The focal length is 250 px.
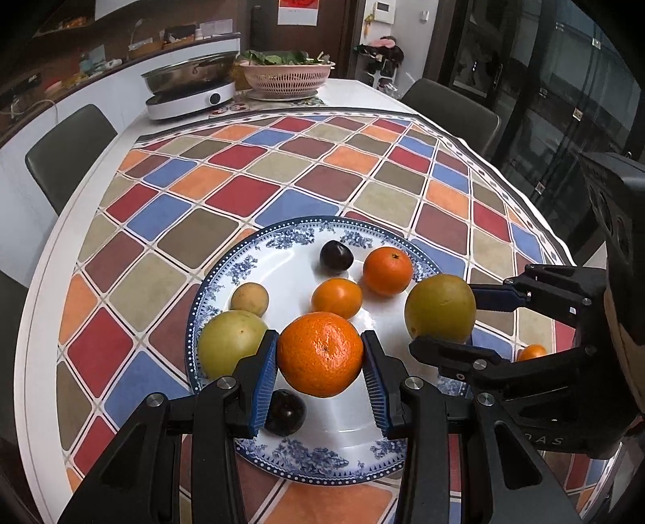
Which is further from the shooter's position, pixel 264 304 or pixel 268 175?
pixel 268 175

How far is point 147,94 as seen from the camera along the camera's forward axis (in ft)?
3.297

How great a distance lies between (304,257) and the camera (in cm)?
21.4

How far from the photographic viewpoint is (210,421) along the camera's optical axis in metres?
0.057

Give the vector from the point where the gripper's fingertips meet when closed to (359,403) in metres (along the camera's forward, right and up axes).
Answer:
(0.019, 0.027, -0.052)

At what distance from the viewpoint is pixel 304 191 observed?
279mm

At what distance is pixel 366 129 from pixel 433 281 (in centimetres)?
41.2

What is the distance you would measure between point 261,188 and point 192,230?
0.097m

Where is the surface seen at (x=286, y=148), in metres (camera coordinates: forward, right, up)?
(0.344, -0.051, 0.193)

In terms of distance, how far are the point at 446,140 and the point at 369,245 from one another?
437mm

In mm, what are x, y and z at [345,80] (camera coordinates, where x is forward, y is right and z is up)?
(809, 109, 822)

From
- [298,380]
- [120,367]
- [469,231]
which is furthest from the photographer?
[469,231]

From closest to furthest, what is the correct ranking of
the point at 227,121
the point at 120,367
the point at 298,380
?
the point at 298,380
the point at 120,367
the point at 227,121

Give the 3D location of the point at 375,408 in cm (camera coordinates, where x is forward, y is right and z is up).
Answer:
(8.0, 2.1, -5.0)

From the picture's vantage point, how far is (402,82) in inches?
57.01

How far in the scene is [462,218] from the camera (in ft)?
0.931

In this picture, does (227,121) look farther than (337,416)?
Yes

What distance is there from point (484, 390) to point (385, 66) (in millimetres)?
2156

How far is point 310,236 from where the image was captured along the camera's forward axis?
8.78 inches

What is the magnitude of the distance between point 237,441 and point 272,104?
2.101ft

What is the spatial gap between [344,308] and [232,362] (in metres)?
0.082

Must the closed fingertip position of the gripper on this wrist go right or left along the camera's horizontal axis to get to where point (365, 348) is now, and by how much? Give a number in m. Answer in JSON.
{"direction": "right", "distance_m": 0.020}

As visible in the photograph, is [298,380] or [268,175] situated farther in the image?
[268,175]

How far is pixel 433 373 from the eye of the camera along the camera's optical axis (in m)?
0.159

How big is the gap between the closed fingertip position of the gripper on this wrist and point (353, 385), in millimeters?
55

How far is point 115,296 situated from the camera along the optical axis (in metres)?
0.178

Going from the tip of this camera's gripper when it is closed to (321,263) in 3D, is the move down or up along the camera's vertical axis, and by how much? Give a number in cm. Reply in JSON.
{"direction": "up", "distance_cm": 4.4}
